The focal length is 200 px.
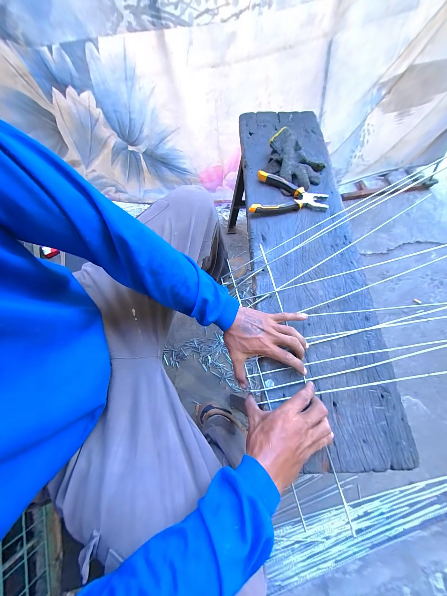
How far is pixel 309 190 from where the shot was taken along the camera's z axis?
21.10 inches

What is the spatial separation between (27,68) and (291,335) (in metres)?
0.95

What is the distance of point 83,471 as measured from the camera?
0.28 metres

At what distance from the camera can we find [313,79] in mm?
749

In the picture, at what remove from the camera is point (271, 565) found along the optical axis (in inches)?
23.01

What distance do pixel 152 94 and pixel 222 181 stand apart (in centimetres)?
39.5

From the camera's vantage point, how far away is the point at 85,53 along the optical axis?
1.744 ft

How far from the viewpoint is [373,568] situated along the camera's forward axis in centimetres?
54.1

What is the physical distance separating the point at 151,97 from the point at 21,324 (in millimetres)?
819

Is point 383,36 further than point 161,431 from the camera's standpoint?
Yes

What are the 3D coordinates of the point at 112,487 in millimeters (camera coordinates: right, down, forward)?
(-150, 257, 275)

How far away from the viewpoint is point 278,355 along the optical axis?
1.169ft

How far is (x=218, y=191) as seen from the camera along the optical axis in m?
0.98

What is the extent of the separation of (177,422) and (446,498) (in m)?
0.91

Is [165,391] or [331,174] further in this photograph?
[331,174]

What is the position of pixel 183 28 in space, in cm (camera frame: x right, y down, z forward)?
(-11.4, -76.5, 58.3)

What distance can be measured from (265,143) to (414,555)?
1.19 metres

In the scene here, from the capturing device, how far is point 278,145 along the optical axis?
1.798 feet

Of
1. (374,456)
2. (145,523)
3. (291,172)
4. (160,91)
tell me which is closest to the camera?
(145,523)

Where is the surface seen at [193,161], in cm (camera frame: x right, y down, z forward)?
(-12.9, -57.8, 86.6)

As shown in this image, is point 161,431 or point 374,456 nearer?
point 161,431

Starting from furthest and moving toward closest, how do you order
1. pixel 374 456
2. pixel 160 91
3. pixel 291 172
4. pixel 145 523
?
pixel 160 91 → pixel 291 172 → pixel 374 456 → pixel 145 523

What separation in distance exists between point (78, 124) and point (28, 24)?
0.21 meters
